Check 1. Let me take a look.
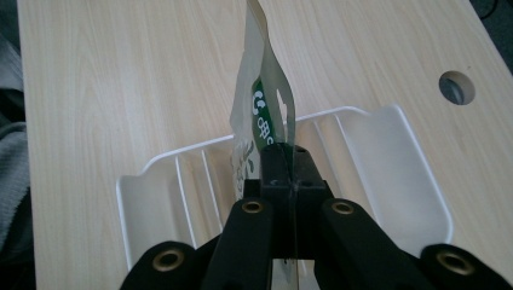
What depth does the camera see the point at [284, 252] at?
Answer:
8.1 cm.
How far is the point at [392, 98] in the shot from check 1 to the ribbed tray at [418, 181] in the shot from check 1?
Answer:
14.4 cm.
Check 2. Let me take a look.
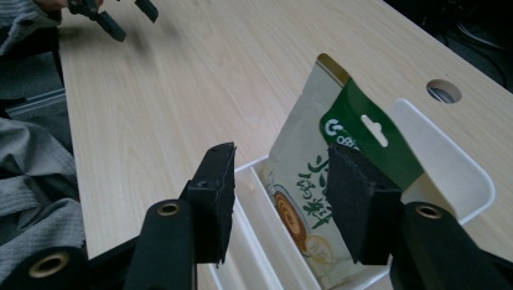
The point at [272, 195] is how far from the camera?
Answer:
27.4 cm.
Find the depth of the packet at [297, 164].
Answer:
22.8 cm.
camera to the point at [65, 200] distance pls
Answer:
37.1 cm.
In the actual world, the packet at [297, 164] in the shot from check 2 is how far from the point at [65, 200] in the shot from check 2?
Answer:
33.9 cm.
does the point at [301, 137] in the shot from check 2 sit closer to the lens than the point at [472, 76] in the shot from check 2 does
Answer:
Yes.
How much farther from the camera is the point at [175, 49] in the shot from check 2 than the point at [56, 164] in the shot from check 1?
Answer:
17.8 cm.
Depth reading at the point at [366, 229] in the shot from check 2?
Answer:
7.3 cm.
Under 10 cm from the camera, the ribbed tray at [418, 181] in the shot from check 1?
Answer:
No.
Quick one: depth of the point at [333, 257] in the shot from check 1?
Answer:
6.3 cm.
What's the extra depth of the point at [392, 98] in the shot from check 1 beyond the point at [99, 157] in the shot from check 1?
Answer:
4.5 cm.
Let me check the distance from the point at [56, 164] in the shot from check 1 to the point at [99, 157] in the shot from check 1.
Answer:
4.5 cm.
